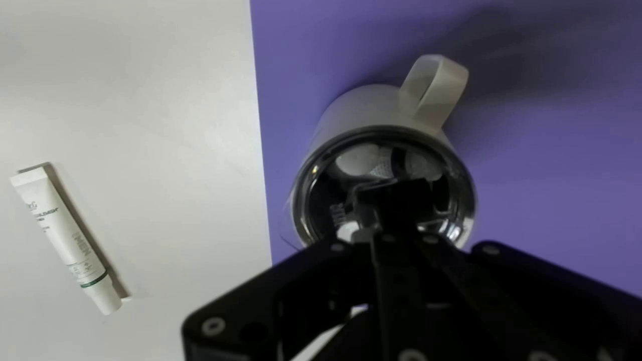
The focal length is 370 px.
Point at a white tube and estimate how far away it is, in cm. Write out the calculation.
Position in the image: (62, 235)
Endpoints: (25, 172), (116, 309)
Apparent size = sqrt((116 - 25)**2 + (309 - 172)**2) = 164 px
Real size ~ 14.0 cm
Distance from the camera = focal length * real size / apparent size = 370 * 14.0 / 164 = 31.6 cm
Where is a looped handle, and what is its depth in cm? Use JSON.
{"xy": [444, 95], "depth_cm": 16.0}
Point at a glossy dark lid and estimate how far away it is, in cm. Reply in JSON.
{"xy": [369, 160], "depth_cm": 17.1}
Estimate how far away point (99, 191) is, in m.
0.302
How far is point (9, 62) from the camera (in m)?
0.261
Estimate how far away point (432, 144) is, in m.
0.155
